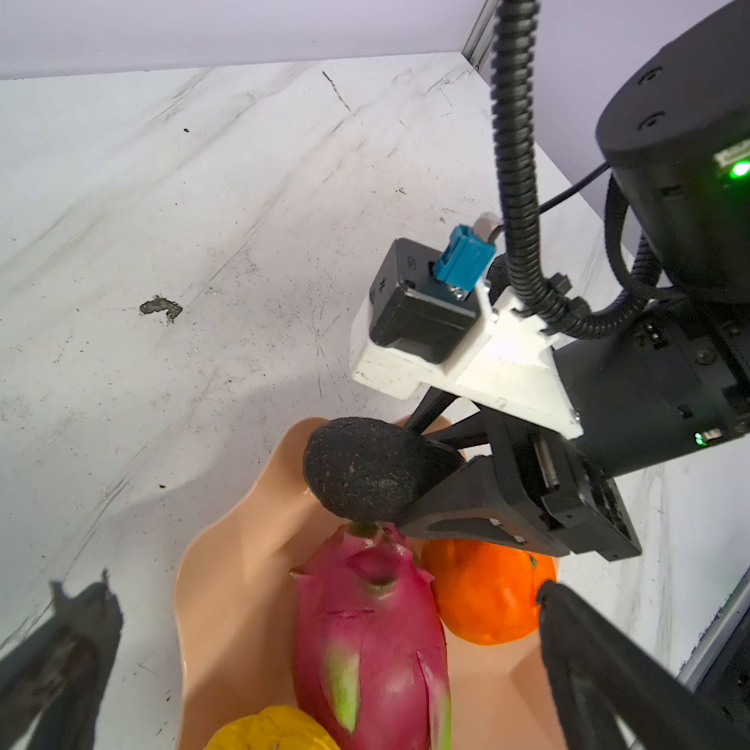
Relative to the end effector, the fruit bowl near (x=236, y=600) falls on the left.
To center the dragon fruit on the tool axis, the gripper moves 19 millimetres right and 111 millimetres down.
Lining my fingers up with the orange takes a sideways move of 86 millimetres right.
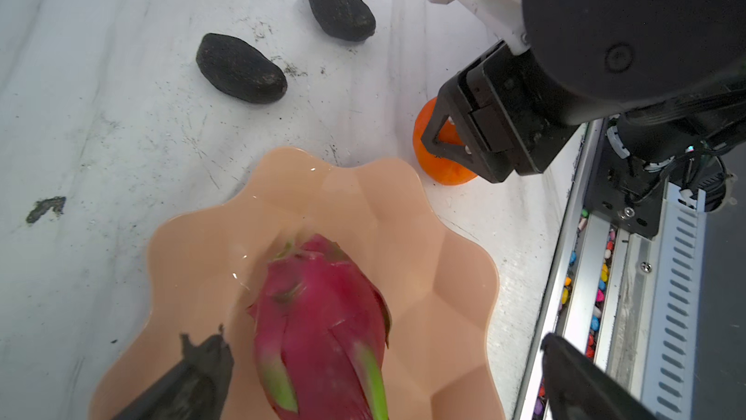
Relative to the end effector, the fruit bowl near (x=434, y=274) falls on the right.
Lining my fingers up with the orange takes a sideways move of 53 millimetres right.
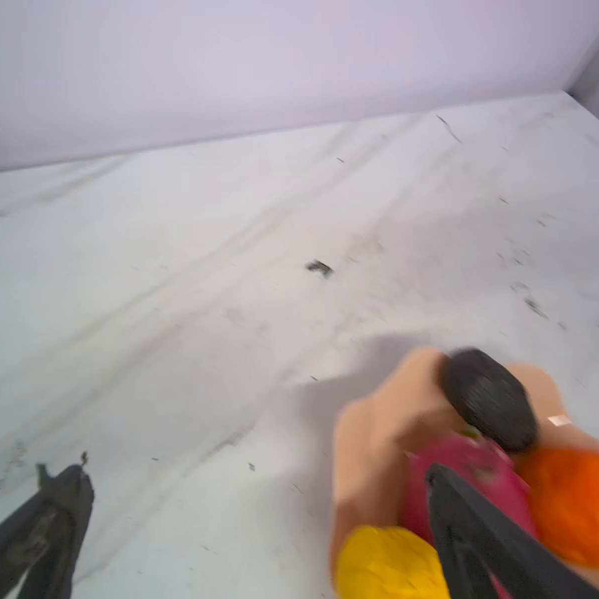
Relative to the end effector, the orange near (x=590, y=502) falls on the right.
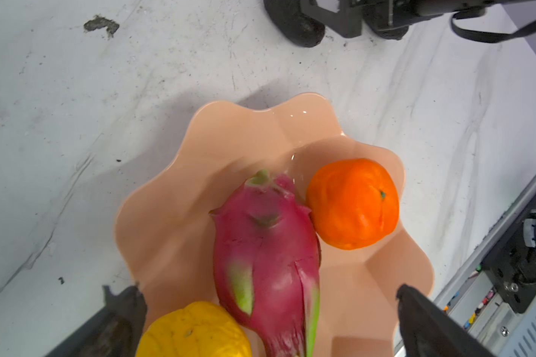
Relative to the end effector, the orange near (x=353, y=205) falls on the right.
